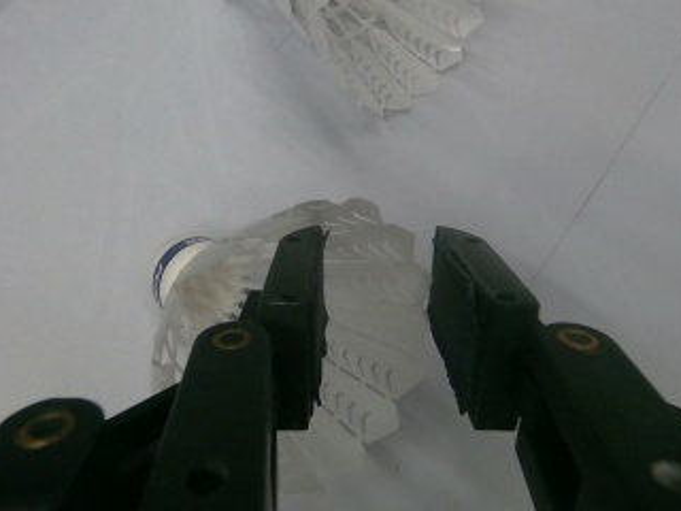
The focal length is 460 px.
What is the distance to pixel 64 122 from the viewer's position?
17.8 centimetres

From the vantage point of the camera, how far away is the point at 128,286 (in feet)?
0.507

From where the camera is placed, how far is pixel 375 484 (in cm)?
12.7

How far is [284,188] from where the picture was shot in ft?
0.512

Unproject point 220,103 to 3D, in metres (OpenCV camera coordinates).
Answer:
(-0.044, -0.056, 0.170)

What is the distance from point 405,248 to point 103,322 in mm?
103

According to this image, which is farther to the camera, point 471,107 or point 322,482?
point 471,107

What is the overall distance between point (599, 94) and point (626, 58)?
0.017 m

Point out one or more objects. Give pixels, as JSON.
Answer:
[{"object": "shuttlecock", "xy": [198, 279]}]

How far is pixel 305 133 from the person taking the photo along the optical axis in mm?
161

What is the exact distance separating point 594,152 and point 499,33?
54 mm

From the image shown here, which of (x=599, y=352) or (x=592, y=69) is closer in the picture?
(x=599, y=352)

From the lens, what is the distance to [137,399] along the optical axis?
5.48 inches

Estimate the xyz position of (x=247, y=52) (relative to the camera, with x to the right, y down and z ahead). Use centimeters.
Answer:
(-3.5, -7.7, 17.4)

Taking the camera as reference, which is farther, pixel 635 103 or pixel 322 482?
pixel 635 103

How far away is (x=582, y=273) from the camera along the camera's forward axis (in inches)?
5.29

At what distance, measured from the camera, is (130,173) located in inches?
6.56

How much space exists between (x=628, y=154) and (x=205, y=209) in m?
0.137
